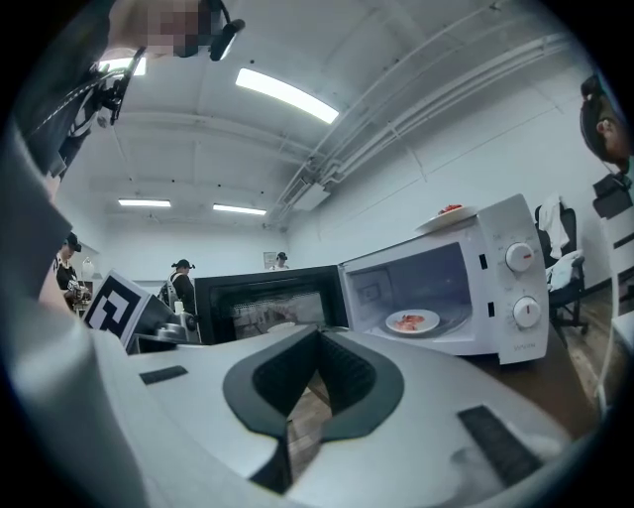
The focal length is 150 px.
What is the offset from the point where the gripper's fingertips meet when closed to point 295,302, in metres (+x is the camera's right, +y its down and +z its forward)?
(-0.046, 0.066, 0.229)

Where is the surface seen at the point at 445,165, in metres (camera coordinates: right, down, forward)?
(1.710, -1.160, 1.486)

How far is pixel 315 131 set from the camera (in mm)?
2181

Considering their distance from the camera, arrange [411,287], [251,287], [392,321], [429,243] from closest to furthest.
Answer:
1. [429,243]
2. [251,287]
3. [392,321]
4. [411,287]

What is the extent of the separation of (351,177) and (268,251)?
304.6 cm

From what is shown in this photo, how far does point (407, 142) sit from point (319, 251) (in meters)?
2.85

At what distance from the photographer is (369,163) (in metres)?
2.45

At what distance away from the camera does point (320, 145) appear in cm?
201.3

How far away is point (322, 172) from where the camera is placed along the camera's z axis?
2.71 meters

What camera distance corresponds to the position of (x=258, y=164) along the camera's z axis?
258.7 cm

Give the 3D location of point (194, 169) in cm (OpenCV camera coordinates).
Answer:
(-238.7, -158.2, 217.3)

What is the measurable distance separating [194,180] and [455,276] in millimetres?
3942

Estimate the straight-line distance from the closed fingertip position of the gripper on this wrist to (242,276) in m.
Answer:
0.23

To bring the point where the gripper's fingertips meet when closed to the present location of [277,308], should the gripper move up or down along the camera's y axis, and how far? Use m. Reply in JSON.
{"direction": "down", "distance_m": 0.073}

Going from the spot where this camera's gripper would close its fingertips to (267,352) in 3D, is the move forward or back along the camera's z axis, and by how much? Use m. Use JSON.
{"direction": "back", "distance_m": 0.043}

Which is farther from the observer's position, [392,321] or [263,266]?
[263,266]

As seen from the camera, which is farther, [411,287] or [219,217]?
[219,217]

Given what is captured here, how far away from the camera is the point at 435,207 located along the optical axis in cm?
167.4

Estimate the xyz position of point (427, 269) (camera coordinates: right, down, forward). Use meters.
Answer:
(0.361, 0.060, 0.430)

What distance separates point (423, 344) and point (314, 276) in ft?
0.93

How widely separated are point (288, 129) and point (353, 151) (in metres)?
1.17

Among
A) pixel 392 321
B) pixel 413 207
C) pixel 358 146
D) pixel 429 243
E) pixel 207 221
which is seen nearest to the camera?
pixel 429 243

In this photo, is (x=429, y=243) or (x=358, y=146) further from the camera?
(x=358, y=146)

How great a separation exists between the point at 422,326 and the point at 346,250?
2.74 meters

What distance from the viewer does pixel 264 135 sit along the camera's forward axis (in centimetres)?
205.6

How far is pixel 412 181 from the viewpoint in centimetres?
188.4

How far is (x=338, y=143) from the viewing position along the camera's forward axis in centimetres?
230.6
